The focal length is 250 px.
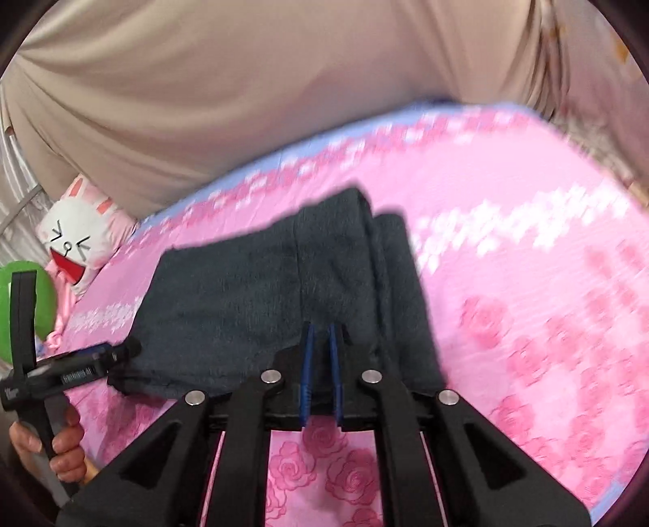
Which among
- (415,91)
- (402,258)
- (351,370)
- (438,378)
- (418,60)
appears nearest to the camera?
(351,370)

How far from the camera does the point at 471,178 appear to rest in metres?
0.22

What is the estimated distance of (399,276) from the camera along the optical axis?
0.505ft

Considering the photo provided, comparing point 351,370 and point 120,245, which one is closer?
point 351,370

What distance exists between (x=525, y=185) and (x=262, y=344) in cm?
28.5

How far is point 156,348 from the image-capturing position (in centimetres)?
18.3

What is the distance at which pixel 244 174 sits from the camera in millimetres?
497

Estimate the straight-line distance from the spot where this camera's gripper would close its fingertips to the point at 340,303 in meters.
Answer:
0.03

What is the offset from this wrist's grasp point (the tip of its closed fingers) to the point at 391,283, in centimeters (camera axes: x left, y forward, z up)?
(-4.2, 2.3, 2.4)

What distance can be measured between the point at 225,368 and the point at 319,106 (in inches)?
18.70

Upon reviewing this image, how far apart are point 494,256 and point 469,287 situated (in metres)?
0.04

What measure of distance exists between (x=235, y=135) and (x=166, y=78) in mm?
209

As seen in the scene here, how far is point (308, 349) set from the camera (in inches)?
3.82

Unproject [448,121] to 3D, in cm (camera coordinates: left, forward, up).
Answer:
(-22.2, 35.0, 25.2)

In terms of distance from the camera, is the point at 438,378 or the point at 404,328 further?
the point at 404,328

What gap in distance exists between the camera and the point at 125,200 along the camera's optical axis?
1.994 ft

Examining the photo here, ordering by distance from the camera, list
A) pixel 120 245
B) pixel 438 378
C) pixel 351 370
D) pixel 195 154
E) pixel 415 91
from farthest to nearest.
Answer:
pixel 120 245
pixel 195 154
pixel 415 91
pixel 438 378
pixel 351 370

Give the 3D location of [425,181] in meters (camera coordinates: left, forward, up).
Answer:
(-0.111, 0.245, 0.089)

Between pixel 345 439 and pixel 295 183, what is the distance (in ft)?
1.09

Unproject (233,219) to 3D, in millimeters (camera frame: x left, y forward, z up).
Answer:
(132, 348, 65)

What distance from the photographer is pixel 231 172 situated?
559 millimetres

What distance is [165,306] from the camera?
0.22 meters

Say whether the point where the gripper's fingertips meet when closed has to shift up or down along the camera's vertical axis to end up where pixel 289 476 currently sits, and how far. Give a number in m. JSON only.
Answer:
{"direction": "down", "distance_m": 0.077}

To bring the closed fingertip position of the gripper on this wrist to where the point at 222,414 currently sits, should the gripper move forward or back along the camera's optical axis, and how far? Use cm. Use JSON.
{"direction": "back", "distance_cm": 6.7}

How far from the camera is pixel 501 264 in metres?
0.14

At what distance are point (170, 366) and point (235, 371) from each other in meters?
0.07

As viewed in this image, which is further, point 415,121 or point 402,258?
point 415,121
